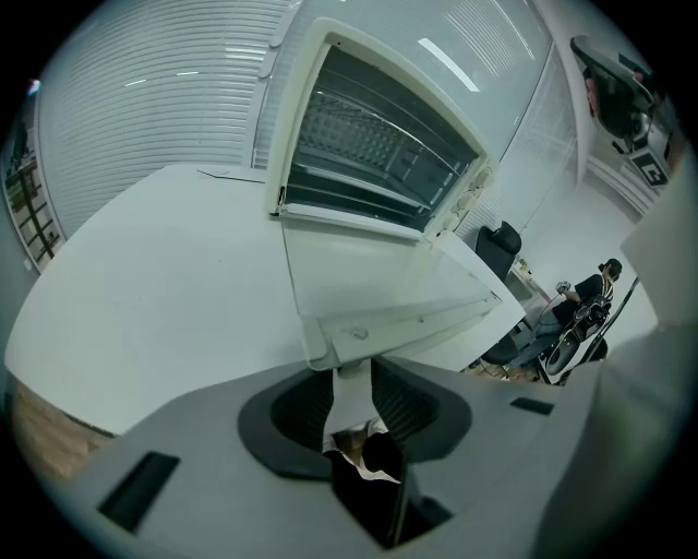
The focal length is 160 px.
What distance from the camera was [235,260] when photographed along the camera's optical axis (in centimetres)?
18.1

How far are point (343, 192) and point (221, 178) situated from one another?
0.992 ft

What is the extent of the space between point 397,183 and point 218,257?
1.459 ft

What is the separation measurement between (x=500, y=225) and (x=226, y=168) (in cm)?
164.1

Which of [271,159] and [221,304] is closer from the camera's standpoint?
[221,304]

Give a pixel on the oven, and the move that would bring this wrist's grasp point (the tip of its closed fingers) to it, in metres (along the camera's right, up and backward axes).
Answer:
(371,143), offset (0.052, 0.421, -0.266)

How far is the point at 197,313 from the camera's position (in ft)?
0.411

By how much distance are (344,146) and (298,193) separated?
234 millimetres

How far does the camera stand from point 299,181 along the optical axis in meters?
0.251

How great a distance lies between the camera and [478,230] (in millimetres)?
954

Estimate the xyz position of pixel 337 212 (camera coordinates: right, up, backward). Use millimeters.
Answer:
(-20, 110, -265)

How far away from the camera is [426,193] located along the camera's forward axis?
13.80 inches

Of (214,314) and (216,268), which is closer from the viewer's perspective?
(214,314)

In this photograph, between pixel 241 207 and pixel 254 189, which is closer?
pixel 241 207

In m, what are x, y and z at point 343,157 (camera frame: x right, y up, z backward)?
(-0.017, 0.315, -0.377)

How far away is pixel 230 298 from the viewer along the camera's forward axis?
15.0 cm

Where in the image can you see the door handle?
[359,326]

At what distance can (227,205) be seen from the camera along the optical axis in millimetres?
242

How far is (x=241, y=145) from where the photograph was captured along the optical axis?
0.350 metres
